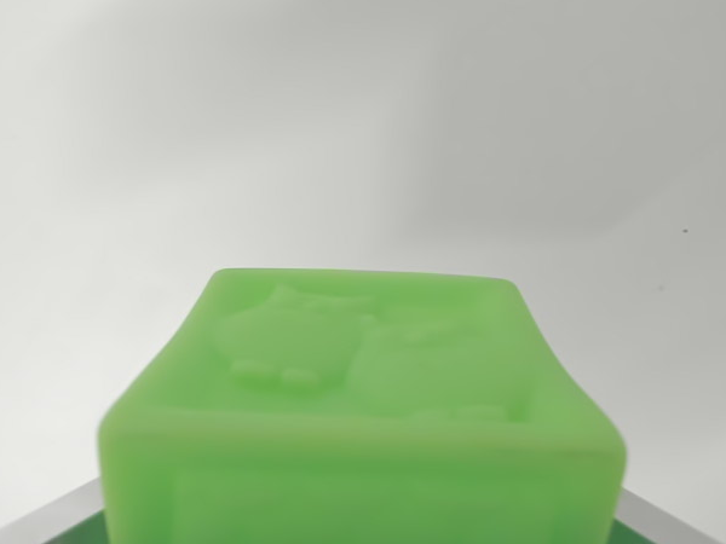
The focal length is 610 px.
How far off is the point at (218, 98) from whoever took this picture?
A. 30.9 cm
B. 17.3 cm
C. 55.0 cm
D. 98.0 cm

B

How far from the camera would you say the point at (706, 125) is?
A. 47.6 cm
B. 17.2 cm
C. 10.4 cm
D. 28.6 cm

B

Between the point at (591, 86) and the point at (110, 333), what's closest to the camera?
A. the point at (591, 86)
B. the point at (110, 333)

A

